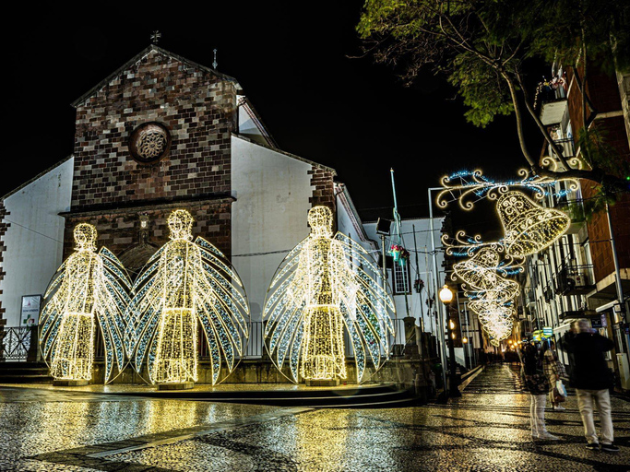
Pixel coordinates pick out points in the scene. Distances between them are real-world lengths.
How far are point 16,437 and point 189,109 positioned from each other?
16.7m

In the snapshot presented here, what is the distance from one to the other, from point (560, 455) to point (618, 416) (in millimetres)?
5523

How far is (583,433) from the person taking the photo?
7269mm

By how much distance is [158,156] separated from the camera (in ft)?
66.6

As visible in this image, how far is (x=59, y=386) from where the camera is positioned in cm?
1336

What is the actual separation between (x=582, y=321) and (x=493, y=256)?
9.71 meters

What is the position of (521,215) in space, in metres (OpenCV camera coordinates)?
(4.44, -0.45, 11.26)

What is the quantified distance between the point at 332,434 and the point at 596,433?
3295 mm

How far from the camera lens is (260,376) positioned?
14.7m

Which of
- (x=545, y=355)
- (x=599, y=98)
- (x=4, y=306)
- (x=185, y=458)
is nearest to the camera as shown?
(x=185, y=458)

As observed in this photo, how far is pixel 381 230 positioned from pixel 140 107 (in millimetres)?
11212

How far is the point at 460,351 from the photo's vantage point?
34539mm

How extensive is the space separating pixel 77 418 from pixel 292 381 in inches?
308

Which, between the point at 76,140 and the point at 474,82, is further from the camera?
the point at 76,140

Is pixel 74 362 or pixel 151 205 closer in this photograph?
pixel 74 362

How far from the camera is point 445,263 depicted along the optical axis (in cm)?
3330

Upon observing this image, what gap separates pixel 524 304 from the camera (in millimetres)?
52663

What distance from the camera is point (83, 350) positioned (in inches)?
540

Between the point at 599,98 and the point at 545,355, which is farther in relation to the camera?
the point at 599,98

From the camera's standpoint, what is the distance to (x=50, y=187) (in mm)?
20687

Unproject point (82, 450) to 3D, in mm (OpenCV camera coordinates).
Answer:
(-2228, 2055, 4966)

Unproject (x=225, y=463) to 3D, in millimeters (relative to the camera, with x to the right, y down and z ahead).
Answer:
(-820, 2081, 4763)

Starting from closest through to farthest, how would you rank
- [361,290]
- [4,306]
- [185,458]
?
1. [185,458]
2. [361,290]
3. [4,306]
